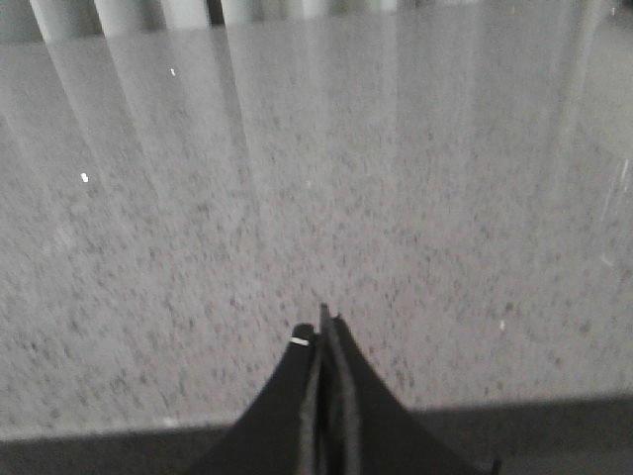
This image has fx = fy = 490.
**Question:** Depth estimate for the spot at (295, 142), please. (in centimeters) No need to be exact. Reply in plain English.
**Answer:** The picture puts the spot at (295, 142) at a depth of 36 centimetres.

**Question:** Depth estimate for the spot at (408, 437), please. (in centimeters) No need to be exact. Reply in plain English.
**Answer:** The picture puts the spot at (408, 437) at a depth of 7 centimetres.

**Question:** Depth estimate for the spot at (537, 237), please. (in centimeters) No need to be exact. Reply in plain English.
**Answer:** The picture puts the spot at (537, 237) at a depth of 24 centimetres.

